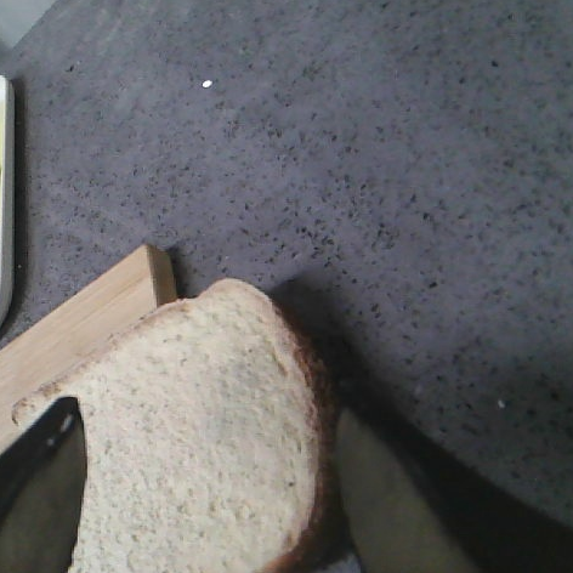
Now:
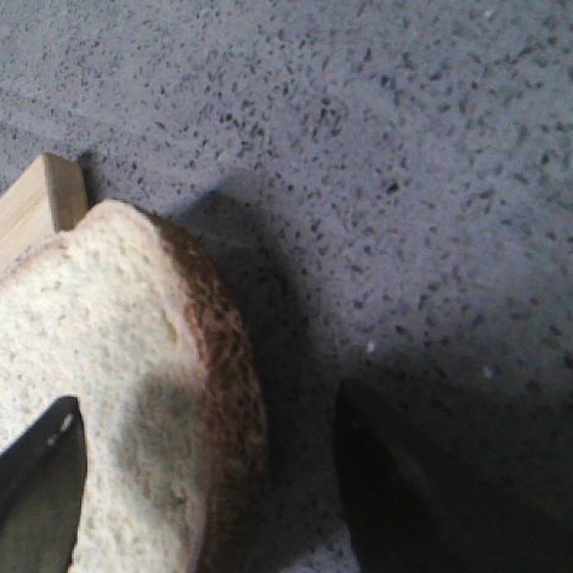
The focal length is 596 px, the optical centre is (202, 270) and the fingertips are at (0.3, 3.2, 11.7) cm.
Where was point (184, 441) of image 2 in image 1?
[294, 442]
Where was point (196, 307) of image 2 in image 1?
[302, 352]
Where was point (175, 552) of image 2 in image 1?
[288, 519]
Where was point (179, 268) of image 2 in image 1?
[288, 325]
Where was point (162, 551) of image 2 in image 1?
[276, 520]
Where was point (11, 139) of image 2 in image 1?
[98, 232]
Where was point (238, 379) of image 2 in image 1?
[331, 402]
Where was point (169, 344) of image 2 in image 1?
[280, 376]
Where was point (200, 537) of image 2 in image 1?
[310, 504]
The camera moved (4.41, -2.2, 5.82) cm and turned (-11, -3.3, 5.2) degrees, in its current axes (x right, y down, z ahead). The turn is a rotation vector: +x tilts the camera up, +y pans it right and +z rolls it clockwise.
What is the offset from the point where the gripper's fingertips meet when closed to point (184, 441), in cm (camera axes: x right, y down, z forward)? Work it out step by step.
In image 1: (294, 442)
Lens distortion: small
Corrected for the turn = (294, 442) rotated by (11, 3.3, -5.2) degrees = (336, 314)
Parallax in x = 336 − 184 = 152 px
Pixels from centre = 336 − 202 = 134 px
Depth = (focal length × move right − pixels from centre × move ahead) / parallax = (596 × 4.41 − 134 × 5.82) / 152 = (2628.36 − 779.88) / 152 = 1848.48 / 152 = 12.2 cm
Right of the camera = (x − centre x) × depth / focal length = (184 − 202) × 12.2 / 596 = -0.4 cm
Down from the camera = (y − centre y) × depth / focal length = (441 − 270) × 12.2 / 596 = 3.5 cm
Offset = (right, down, depth) − fingertips = (-0.4, 3.5, 12.2) − (0.3, 3.2, 11.7) = (-0.7, 0.3, 0.5) cm
Between the fingers? yes
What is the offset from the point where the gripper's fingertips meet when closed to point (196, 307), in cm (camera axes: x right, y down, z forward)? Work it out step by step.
In image 1: (302, 352)
Lens distortion: small
Corrected for the turn = (302, 352) rotated by (11, 3.3, -5.2) degrees = (339, 226)
Parallax in x = 339 − 196 = 143 px
Pixels from centre = 339 − 202 = 137 px
Depth = (focal length × move right − pixels from centre × move ahead) / parallax = (596 × 4.41 − 137 × 5.82) / 143 = (2628.36 − 797.34) / 143 = 1831.02 / 143 = 12.8 cm
Right of the camera = (x − centre x) × depth / focal length = (196 − 202) × 12.8 / 596 = -0.1 cm
Down from the camera = (y − centre y) × depth / focal length = (307 − 270) × 12.8 / 596 = 0.8 cm
Offset = (right, down, depth) − fingertips = (-0.1, 0.8, 12.8) − (0.3, 3.2, 11.7) = (-0.4, -2.4, 1.1) cm
Between the fingers? no
